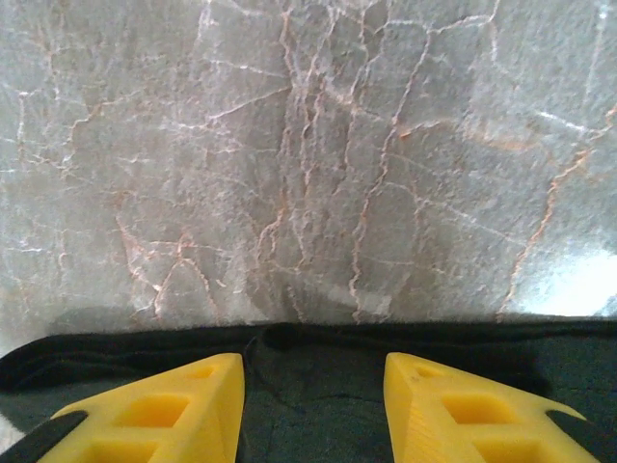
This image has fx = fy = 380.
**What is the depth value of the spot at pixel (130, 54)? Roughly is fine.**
Approximately 3 inches.

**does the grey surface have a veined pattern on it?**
yes, it has pale and brownish veins running across it.

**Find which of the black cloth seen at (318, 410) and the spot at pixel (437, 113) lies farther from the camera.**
The black cloth seen at (318, 410).

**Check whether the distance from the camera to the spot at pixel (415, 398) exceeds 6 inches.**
No.

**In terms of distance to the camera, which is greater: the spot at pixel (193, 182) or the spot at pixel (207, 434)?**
The spot at pixel (193, 182).

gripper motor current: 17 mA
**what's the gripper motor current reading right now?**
the gripper motor current is 17 mA.

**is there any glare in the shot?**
yes, there's a bright glare spot on the grey surface over at the right side.

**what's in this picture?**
a yellow two-fingered gripper is over a piece of dark fabric lying on a grey, marble-like surface with white and brown veins.

